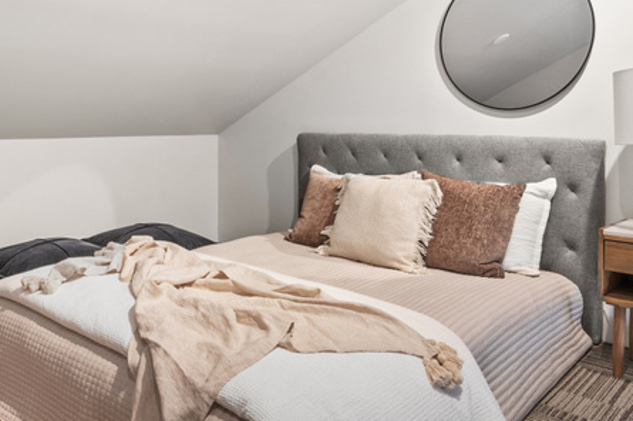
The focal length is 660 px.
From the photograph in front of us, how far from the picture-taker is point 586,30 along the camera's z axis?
10.6 ft

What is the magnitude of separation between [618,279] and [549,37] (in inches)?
45.5

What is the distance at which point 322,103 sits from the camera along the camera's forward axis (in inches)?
164

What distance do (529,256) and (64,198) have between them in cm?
262

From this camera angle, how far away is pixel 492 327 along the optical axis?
240 cm

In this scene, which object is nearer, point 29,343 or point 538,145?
point 29,343

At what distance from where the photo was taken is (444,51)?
3.60 metres

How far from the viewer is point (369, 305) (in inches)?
88.1

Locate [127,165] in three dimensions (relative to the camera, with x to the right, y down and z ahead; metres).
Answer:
(-1.26, -0.30, 4.29)

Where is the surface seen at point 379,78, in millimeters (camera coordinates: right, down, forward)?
(352, -780, 3895)

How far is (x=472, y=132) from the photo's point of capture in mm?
3596

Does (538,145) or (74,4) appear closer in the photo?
(74,4)

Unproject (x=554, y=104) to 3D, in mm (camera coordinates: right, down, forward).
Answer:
(1125, -532, 3364)

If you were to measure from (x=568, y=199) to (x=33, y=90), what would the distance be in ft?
8.56

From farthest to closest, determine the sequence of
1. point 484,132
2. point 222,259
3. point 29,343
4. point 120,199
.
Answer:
point 120,199 → point 484,132 → point 222,259 → point 29,343

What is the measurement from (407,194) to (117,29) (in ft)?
5.01

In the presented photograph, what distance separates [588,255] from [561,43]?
39.0 inches

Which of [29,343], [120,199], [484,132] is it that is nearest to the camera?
[29,343]

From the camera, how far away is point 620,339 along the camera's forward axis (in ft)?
9.68

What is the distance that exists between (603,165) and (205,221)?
2.71 m

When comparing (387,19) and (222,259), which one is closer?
(222,259)

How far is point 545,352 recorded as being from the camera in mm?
2831

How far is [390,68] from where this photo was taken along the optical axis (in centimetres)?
384
